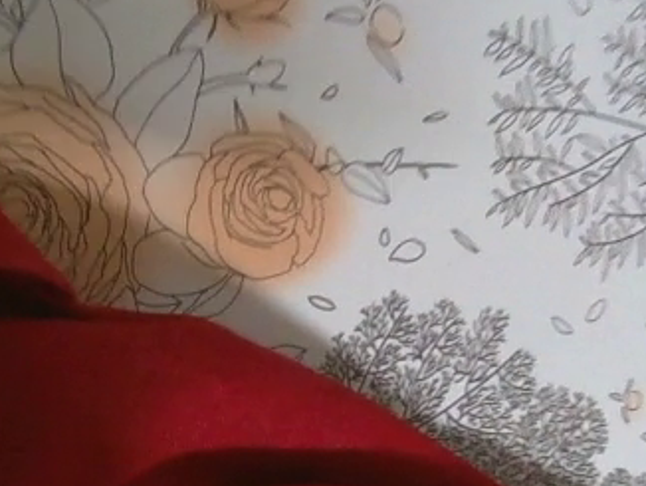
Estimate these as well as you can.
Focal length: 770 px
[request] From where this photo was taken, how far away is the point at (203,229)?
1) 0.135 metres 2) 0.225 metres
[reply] 1
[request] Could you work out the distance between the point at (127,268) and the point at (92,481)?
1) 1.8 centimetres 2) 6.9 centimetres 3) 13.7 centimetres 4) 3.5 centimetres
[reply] 4
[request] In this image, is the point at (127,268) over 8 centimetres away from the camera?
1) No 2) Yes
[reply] 2
